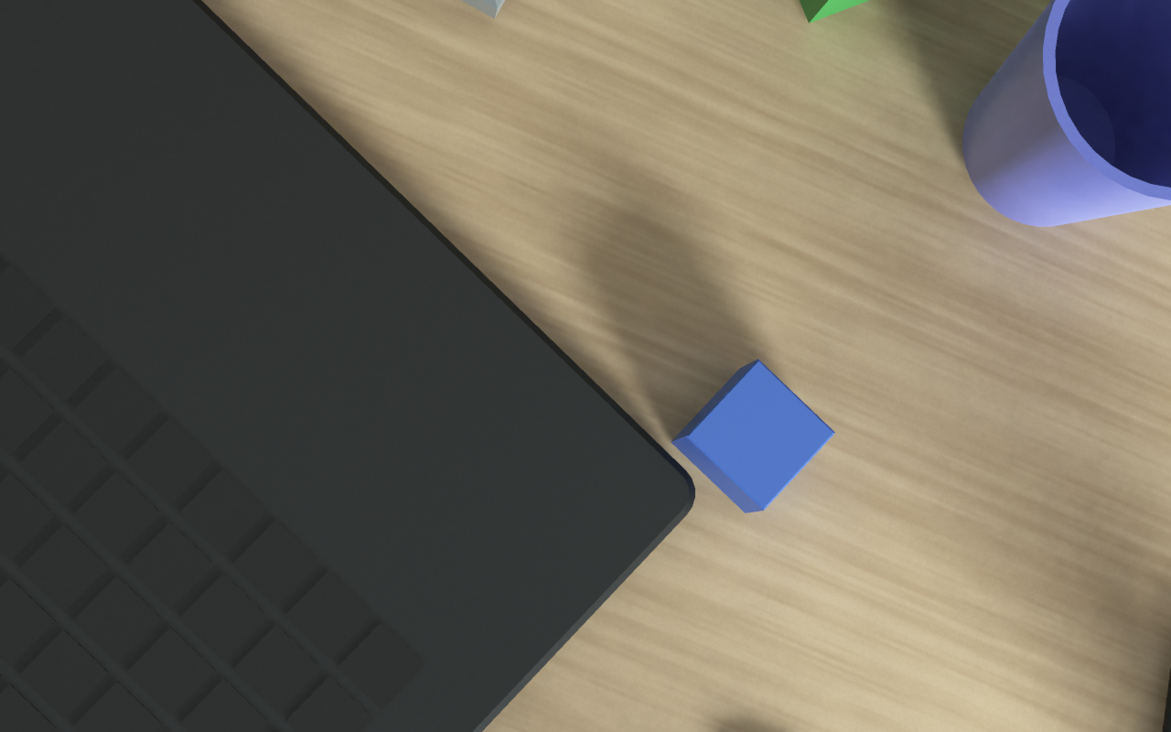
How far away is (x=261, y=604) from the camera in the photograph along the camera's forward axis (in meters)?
0.578

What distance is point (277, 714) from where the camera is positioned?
22.67 inches

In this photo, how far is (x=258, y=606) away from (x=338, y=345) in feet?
0.232

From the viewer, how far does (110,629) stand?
0.572 metres

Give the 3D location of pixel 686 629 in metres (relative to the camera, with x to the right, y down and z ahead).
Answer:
(0.027, 0.071, 0.603)

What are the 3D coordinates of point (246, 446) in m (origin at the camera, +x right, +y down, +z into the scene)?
(-0.088, 0.021, 0.581)

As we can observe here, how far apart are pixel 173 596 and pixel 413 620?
62 mm

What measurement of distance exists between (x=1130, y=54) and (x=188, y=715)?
0.301 metres

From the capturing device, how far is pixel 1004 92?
566 millimetres

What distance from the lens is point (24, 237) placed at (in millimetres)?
580

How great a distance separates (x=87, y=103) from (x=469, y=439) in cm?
13.3

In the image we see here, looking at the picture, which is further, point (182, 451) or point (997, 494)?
point (997, 494)

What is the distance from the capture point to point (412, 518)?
22.99 inches

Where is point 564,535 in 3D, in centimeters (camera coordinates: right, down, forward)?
(-0.6, 4.5, 58.8)

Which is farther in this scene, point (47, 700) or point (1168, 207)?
point (1168, 207)

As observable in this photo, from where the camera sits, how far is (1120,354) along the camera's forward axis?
62.3 cm

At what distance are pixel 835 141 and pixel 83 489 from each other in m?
0.224

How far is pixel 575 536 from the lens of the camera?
0.588m

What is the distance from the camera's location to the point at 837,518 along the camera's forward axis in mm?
610

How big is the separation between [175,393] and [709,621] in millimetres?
155

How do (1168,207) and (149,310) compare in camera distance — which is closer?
(149,310)
